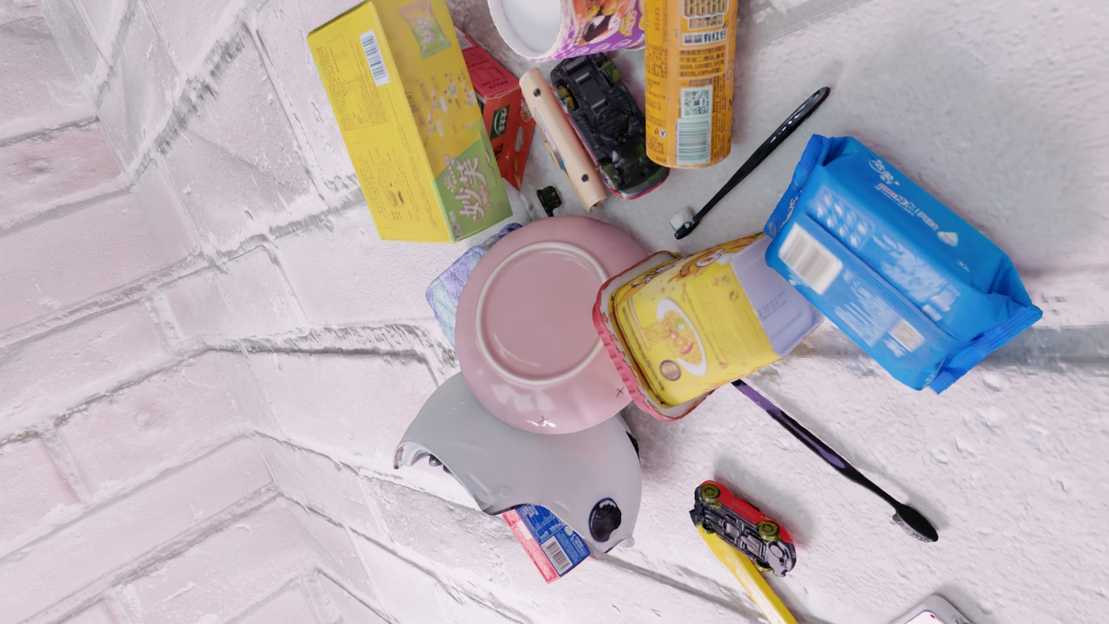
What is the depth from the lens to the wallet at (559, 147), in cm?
65.3
